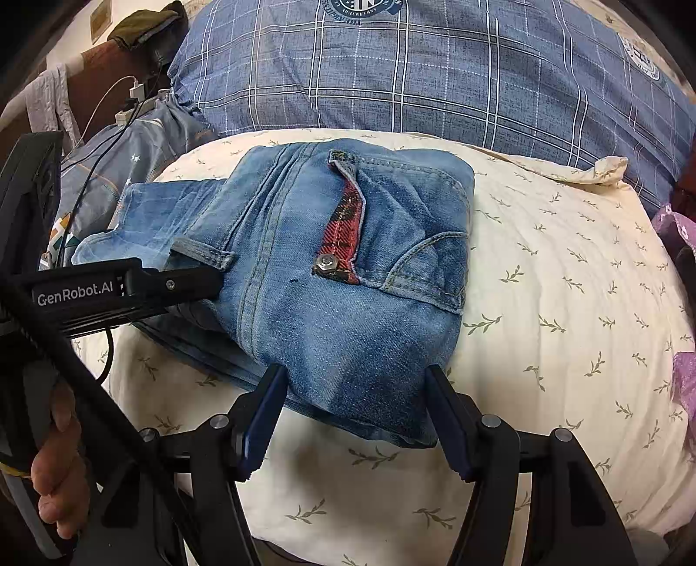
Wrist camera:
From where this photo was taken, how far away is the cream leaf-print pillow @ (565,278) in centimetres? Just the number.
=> 18.2
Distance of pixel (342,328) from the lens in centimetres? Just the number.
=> 11.4
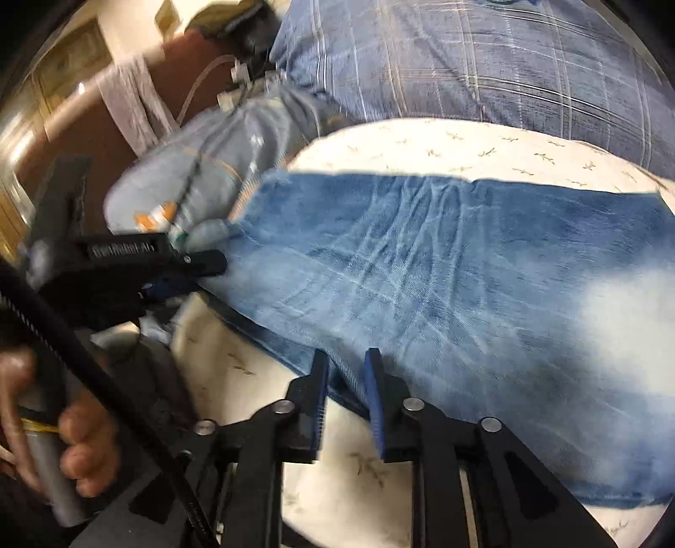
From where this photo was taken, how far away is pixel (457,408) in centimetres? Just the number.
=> 10.5
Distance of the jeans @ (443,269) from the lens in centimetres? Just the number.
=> 15.1
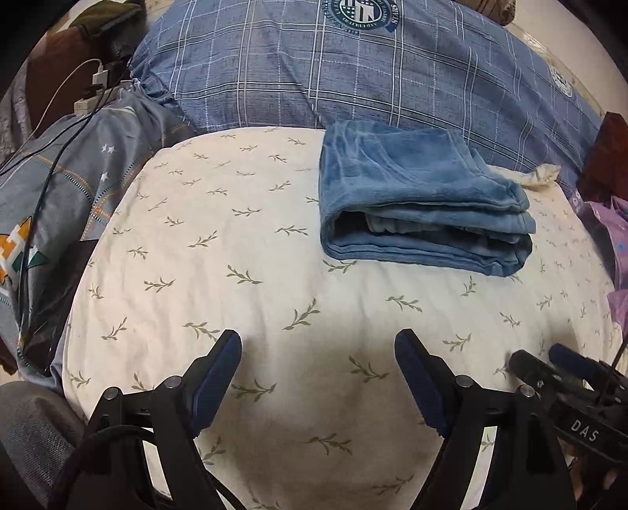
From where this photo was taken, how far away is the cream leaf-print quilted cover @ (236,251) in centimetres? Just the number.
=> 18.3
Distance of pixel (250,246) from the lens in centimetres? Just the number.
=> 18.8
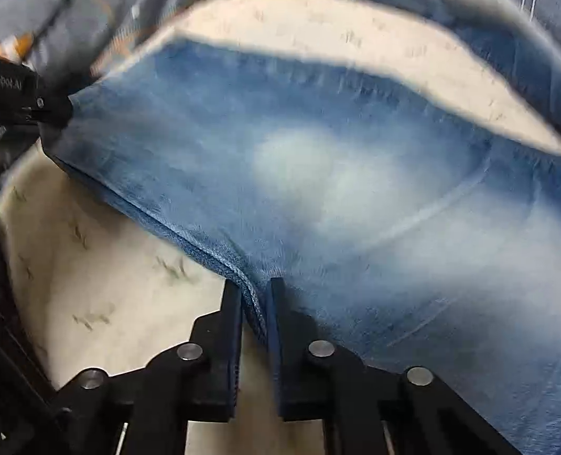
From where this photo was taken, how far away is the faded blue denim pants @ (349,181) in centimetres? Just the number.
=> 15.1
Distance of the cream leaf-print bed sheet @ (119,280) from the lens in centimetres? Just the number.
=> 12.8
